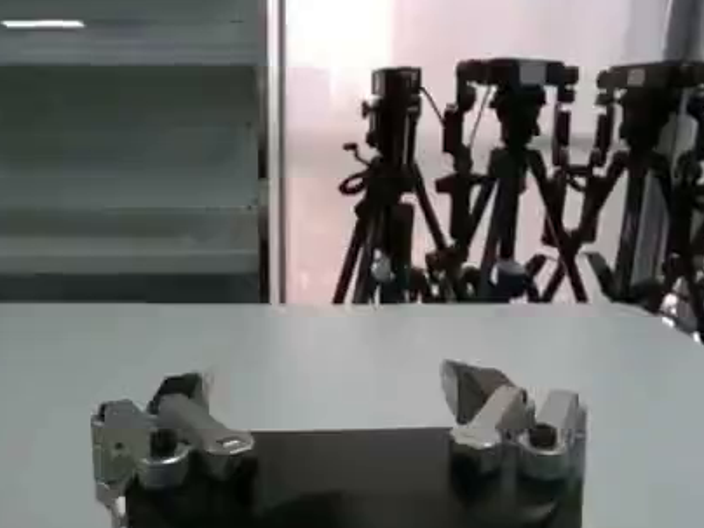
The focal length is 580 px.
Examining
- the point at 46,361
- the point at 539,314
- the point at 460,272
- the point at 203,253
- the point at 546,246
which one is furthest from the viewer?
the point at 546,246

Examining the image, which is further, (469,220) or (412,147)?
(469,220)

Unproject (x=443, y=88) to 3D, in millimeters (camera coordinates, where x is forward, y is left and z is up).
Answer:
(1551, -242, 469)

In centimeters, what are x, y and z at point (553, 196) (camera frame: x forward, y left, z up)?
(126.8, -43.2, 14.7)

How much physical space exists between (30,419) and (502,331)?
394mm

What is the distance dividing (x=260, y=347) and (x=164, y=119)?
0.991 meters

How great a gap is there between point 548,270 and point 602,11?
2.448ft

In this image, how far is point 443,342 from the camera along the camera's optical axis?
51.6 centimetres

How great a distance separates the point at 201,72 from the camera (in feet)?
4.279

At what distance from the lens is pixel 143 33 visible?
128.7 centimetres

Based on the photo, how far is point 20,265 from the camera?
1012 mm

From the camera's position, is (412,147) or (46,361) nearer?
(46,361)

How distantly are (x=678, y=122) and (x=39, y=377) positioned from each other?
124.6cm

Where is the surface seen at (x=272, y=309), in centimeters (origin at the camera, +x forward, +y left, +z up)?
(58.8, 8.2, -4.6)

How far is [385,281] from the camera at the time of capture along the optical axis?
1.104 meters

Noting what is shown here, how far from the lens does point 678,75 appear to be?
43.90 inches

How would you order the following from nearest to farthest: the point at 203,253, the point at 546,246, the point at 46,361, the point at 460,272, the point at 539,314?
the point at 46,361, the point at 539,314, the point at 203,253, the point at 460,272, the point at 546,246

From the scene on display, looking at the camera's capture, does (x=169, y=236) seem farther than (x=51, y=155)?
No

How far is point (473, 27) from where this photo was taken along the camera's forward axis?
1541 millimetres

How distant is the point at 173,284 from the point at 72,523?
113.5 cm

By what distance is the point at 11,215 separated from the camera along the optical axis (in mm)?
1303

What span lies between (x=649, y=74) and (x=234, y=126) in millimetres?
882

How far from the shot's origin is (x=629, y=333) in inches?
21.65
